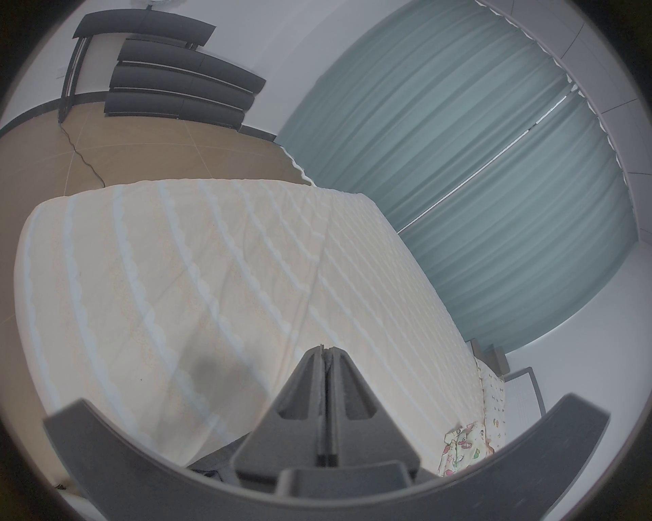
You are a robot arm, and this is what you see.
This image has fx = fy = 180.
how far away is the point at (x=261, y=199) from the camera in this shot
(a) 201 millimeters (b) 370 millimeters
b
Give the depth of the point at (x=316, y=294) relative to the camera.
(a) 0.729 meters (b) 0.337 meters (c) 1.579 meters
b
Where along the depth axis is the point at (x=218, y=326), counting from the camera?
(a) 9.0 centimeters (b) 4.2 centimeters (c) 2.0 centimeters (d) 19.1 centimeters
d
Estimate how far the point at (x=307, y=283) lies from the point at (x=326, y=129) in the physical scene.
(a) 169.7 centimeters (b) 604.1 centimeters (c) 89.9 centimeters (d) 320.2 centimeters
a
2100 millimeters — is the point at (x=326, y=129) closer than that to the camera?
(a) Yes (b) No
a
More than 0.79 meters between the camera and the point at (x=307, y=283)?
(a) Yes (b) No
b
